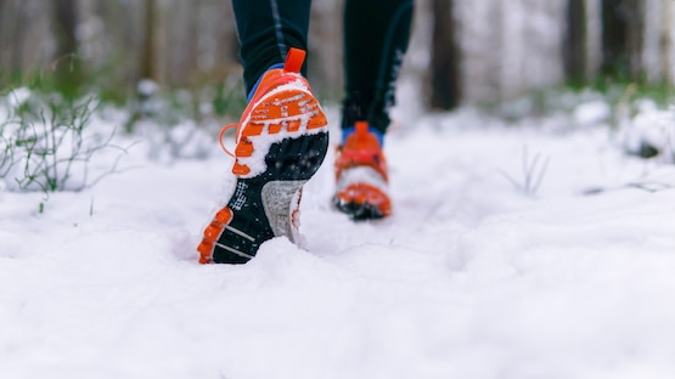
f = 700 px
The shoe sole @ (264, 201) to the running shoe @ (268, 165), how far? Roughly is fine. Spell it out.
forty-four millimetres
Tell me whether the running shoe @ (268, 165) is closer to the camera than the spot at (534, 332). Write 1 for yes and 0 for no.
0
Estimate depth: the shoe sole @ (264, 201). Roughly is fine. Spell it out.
seven hundred ninety-three millimetres
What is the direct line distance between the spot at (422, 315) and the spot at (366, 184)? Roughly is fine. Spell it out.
four hundred thirty-eight millimetres
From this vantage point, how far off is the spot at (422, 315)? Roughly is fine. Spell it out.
six hundred four millimetres
